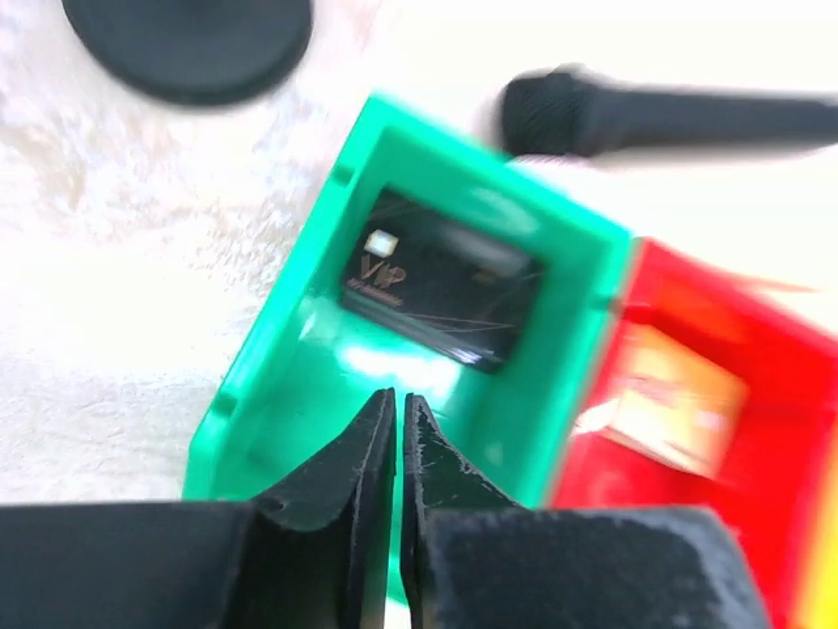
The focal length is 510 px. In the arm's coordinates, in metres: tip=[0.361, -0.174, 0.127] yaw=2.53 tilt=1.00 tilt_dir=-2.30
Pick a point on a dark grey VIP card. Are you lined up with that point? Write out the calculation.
Dark grey VIP card: at (426, 275)
Spot straight below the gripper: (367, 400)
Error right in the picture ≈ 0.024 m
Error up in the picture ≈ 0.057 m
Picture right, in the arm's axes = (cos(yaw), sin(yaw)) = (cos(2.53), sin(2.53)) = (-0.819, 0.574)
Picture up, in the arm's axes = (-sin(yaw), cos(yaw)) = (-0.574, -0.819)
Move = error right * picture right + error up * picture up = 0.024 * (-0.819, 0.574) + 0.057 * (-0.574, -0.819) = (-0.052, -0.033) m
New position = tip + move = (0.361, -0.174) + (-0.052, -0.033) = (0.309, -0.207) m
Length of the move = sqrt((-0.052)^2 + (-0.033)^2) = 0.062 m
Lined up (within 0.02 m)? 0.062 >= 0.02, so no
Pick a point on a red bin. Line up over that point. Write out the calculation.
Red bin: at (761, 490)
Spot straight below the gripper: (367, 400)
Error right in the picture ≈ 0.179 m
Error up in the picture ≈ -0.041 m
Picture right, in the arm's axes = (cos(yaw), sin(yaw)) = (cos(2.53), sin(2.53)) = (-0.819, 0.574)
Picture up, in the arm's axes = (-sin(yaw), cos(yaw)) = (-0.574, -0.819)
Move = error right * picture right + error up * picture up = 0.179 * (-0.819, 0.574) + (-0.041) * (-0.574, -0.819) = (-0.123, 0.136) m
New position = tip + move = (0.361, -0.174) + (-0.123, 0.136) = (0.238, -0.038) m
Length of the move = sqrt((-0.123)^2 + 0.136^2) = 0.183 m
Already lined up (within 0.02 m)? 0.183 >= 0.02, so no
